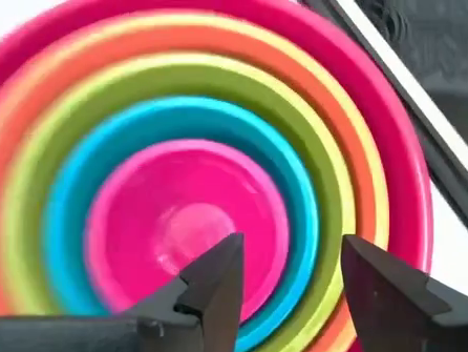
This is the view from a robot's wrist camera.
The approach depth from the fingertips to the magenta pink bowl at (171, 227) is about 4.4 inches.
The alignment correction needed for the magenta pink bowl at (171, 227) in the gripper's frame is 2.7 inches to the left and 1.9 inches down.
